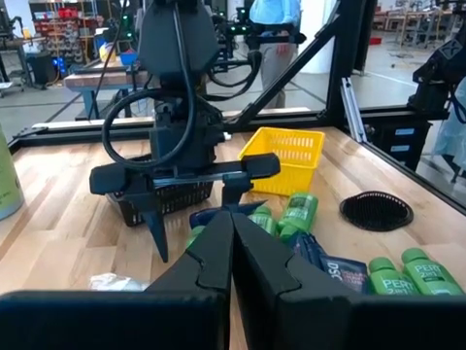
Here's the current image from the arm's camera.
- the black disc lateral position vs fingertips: right by 21.7 cm
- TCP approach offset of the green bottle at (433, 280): 13.4 cm
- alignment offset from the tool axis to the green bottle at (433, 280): right by 19.4 cm; down by 12.5 cm
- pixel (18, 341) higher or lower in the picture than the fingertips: lower
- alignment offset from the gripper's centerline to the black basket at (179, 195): left by 4.5 cm; down by 11.7 cm
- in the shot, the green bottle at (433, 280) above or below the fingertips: below
